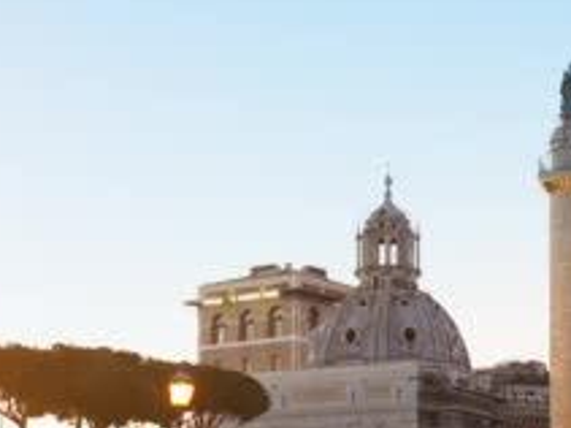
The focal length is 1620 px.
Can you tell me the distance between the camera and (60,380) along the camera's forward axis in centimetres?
6239

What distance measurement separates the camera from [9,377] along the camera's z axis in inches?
2418

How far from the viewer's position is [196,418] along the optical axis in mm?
77513

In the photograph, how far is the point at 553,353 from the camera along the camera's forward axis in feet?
170

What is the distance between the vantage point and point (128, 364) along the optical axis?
6537cm
